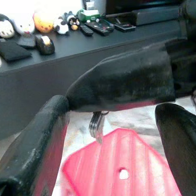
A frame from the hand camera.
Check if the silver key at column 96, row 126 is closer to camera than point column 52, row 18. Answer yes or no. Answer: Yes.
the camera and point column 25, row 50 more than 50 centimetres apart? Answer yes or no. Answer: Yes.
